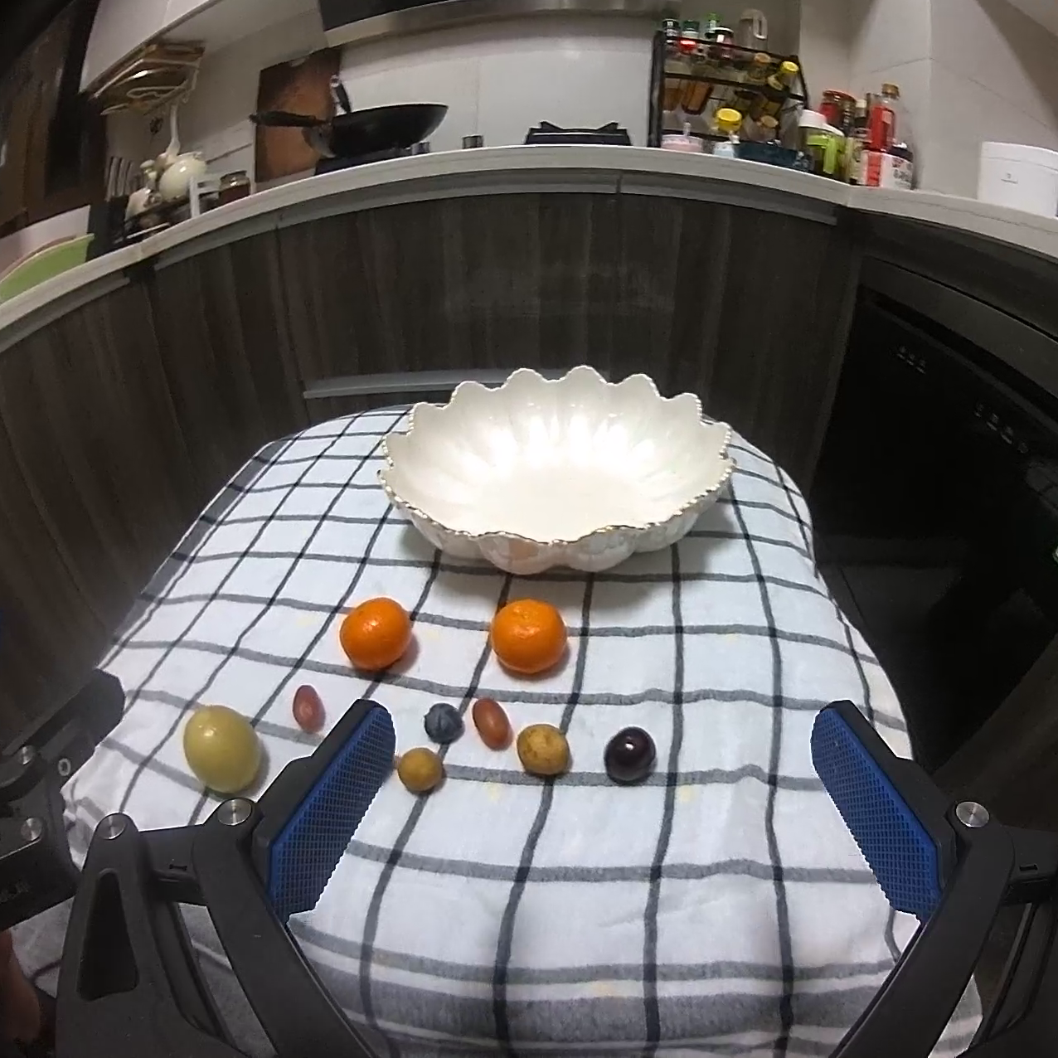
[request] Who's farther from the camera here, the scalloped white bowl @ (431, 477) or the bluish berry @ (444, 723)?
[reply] The scalloped white bowl.
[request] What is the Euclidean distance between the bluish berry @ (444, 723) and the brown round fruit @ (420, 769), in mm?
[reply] 32 mm.
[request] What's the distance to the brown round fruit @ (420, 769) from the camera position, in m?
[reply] 0.226 m.
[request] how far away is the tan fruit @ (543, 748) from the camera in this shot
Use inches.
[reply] 9.3 in.
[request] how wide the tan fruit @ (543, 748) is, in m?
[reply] 0.026 m.
